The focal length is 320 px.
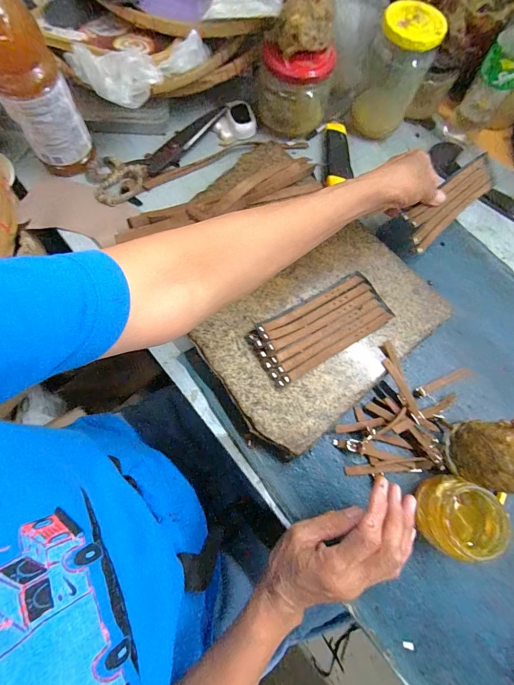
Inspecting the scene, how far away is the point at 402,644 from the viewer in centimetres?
29.1

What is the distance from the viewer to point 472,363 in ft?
1.235

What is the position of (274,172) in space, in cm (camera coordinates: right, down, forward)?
(2.2, -20.6, 38.8)

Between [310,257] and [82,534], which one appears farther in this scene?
[310,257]

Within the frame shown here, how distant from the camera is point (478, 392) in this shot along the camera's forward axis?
36.7cm

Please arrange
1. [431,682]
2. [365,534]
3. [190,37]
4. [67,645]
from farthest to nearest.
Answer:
[190,37]
[431,682]
[365,534]
[67,645]

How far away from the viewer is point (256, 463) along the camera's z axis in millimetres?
337

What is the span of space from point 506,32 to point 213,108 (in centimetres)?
36.4

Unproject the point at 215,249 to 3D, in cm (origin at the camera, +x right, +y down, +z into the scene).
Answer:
(-3.2, -7.2, 24.8)

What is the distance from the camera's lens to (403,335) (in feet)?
1.177

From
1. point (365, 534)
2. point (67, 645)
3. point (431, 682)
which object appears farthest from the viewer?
point (431, 682)

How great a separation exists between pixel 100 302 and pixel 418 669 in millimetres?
404

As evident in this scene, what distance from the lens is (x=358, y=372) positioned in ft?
1.126

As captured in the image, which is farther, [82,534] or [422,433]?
[422,433]

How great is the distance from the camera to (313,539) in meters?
0.280

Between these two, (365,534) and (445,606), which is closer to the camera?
(365,534)

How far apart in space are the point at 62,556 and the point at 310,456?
0.228 metres

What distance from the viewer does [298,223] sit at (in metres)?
0.282

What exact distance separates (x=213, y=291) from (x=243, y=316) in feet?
0.344

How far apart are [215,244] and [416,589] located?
36.6cm

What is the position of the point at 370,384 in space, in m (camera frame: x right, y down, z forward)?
(0.121, 0.044, 0.341)

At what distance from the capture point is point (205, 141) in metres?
0.456

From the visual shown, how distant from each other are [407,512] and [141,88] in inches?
20.41
